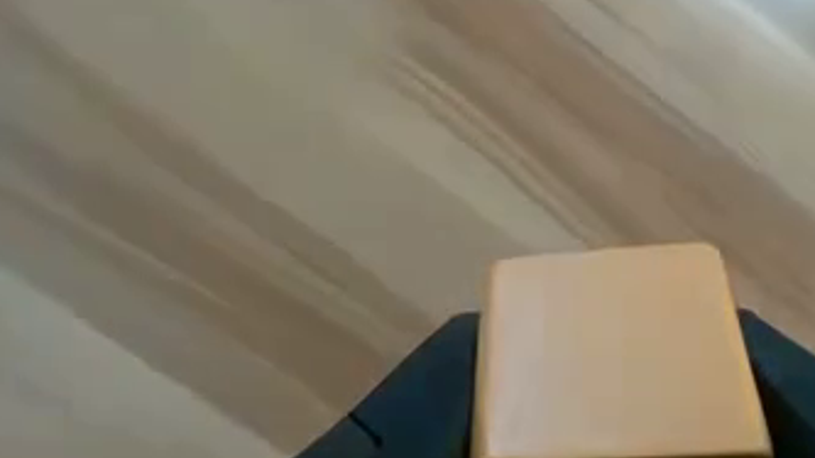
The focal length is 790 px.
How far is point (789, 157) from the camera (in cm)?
29.5
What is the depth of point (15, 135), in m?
0.211
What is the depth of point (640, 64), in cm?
28.4
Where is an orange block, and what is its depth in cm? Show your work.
Position in the image: (620, 442)
Opposite edges: (474, 434), (762, 421)
Size in the image = sqrt((762 - 474)^2 + (434 - 421)^2) = 288 px
Real size: about 2.9 cm
Depth = focal length * real size / size in the image = 790 * 2.9 / 288 = 8.0 cm
